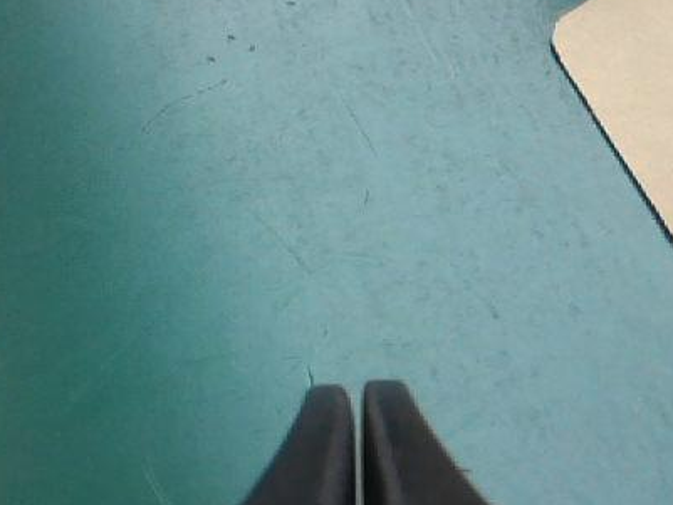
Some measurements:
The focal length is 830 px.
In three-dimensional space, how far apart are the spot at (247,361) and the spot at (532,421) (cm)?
I get 9.4 centimeters.
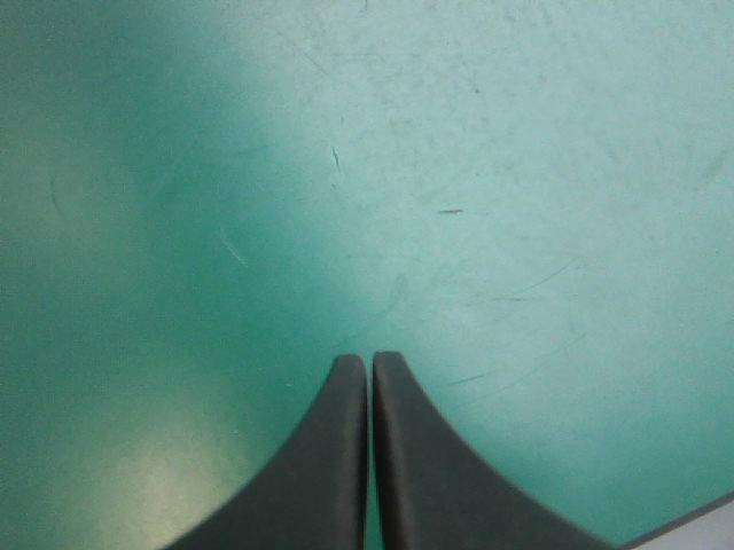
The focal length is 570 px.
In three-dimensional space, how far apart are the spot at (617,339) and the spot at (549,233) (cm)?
I get 4.8 centimeters.
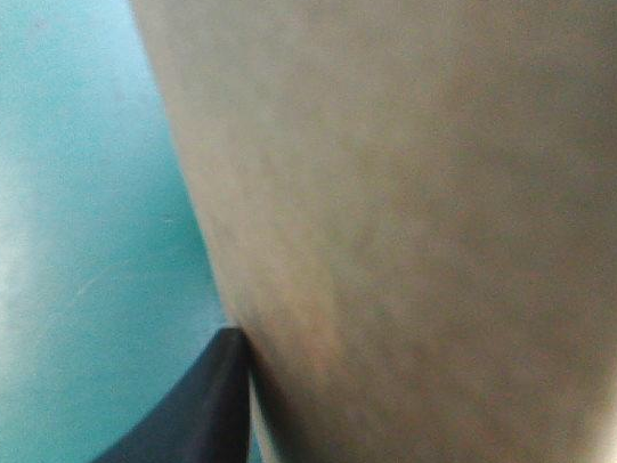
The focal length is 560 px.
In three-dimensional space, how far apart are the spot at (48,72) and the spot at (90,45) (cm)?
I get 1.8 centimeters.
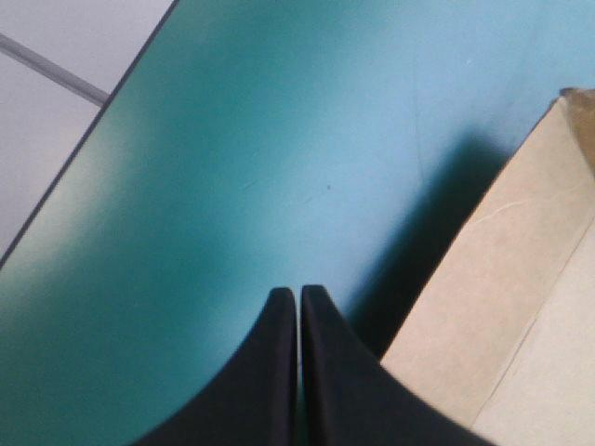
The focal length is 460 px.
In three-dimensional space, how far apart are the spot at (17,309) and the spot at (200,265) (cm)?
I get 9.4 centimeters.
